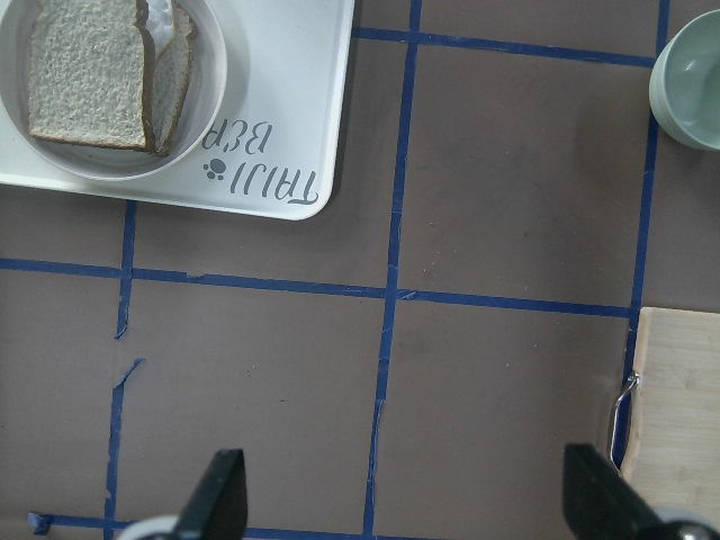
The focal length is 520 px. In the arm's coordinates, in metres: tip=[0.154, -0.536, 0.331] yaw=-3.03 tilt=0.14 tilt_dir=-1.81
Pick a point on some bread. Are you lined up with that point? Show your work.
Bread: at (91, 45)
Going straight down, the gripper lands at: (360, 337)
Gap right in the image ≈ -0.220 m
Gap up in the image ≈ 0.255 m
Image right, in the arm's axes = (cos(yaw), sin(yaw)) = (cos(-3.03), sin(-3.03)) = (-0.994, -0.111)
Image up, in the arm's axes = (-sin(yaw), cos(yaw)) = (0.111, -0.994)
Move = gap right × image right + gap up × image up = -0.220 × (-0.994, -0.111) + 0.255 × (0.111, -0.994) = (0.247, -0.229) m
Goal = tip + move = (0.154, -0.536) + (0.247, -0.229) = (0.401, -0.765) m
Length of the move = √(0.247² + (-0.229)²) = 0.337 m
Lined up (within 0.02 m)? 0.337 ≥ 0.02, so no
